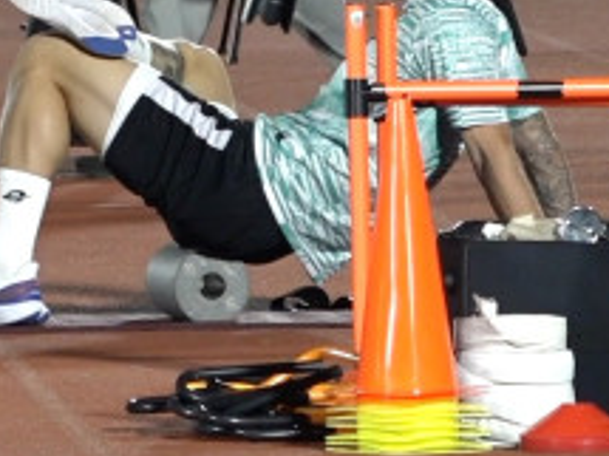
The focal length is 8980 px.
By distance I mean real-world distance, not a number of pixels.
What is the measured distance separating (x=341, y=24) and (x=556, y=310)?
7.98 m

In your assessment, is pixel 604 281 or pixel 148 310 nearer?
pixel 604 281

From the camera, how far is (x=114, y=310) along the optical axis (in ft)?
75.1

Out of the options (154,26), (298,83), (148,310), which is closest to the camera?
(148,310)

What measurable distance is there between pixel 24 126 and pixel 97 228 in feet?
15.8

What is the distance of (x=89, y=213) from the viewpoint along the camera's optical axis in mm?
27020

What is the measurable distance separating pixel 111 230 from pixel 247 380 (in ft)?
24.5

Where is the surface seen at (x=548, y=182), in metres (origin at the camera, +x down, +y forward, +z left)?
(-0.11, 21.28, -0.58)

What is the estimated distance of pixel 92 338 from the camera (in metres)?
21.7

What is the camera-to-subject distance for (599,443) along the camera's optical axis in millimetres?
18236

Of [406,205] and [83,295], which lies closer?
[406,205]

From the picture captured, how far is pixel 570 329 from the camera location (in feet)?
60.7

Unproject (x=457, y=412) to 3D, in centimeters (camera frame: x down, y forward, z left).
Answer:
(37, 1822, -31)

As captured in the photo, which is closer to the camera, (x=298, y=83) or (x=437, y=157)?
(x=437, y=157)

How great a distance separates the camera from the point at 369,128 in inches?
762

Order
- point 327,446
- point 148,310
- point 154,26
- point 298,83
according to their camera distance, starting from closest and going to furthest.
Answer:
point 327,446, point 148,310, point 154,26, point 298,83

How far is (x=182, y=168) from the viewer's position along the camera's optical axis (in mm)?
21251

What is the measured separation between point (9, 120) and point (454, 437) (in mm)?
3603

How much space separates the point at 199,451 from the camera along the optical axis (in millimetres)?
18365

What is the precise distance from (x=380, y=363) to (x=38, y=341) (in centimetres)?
364

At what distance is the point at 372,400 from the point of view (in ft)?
59.5

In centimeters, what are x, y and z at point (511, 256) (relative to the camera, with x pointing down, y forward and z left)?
(6, 1852, -43)
